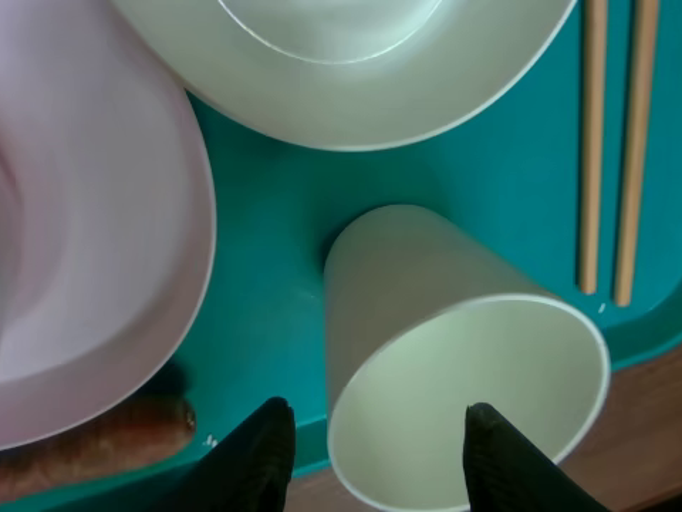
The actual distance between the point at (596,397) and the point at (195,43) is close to 142 millimetres.
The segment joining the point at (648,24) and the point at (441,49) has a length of 86 millimetres.
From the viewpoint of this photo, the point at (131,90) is 148 millimetres away.
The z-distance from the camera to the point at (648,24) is 160 millimetres.
